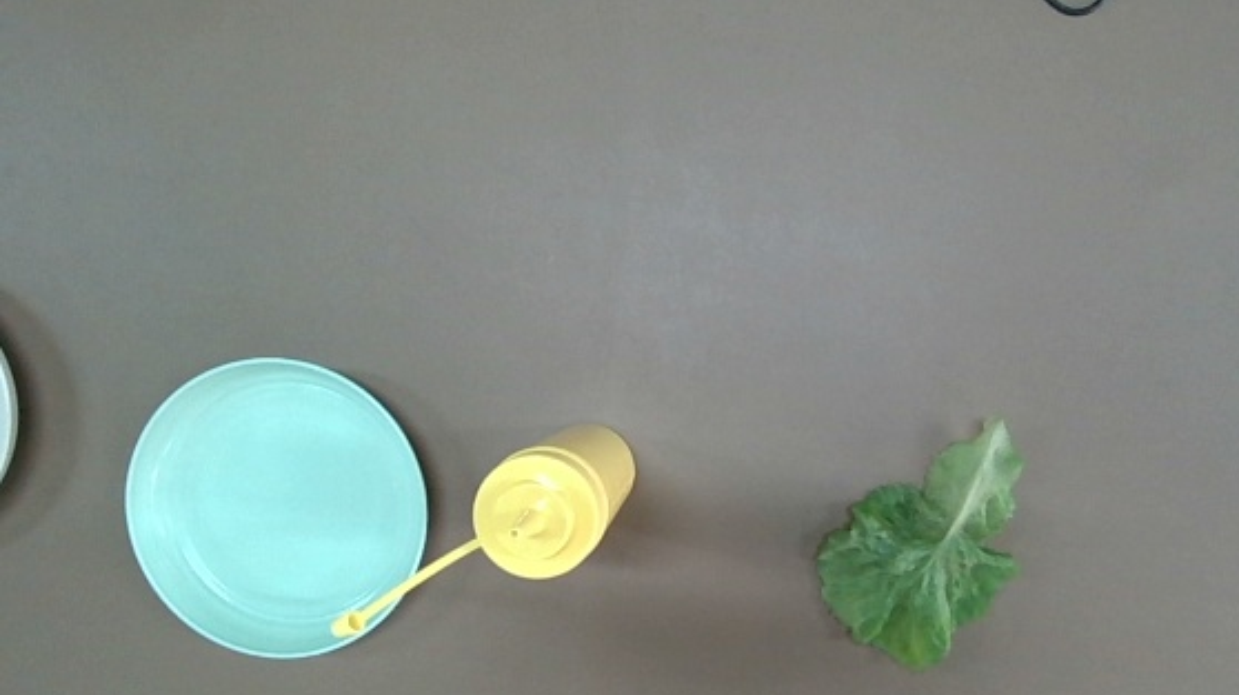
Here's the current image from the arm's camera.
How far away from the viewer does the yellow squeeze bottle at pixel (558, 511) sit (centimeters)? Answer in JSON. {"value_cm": 40.5}
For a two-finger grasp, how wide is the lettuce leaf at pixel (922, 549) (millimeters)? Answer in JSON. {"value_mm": 106}
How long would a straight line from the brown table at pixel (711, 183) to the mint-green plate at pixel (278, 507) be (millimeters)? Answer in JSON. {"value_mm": 362}
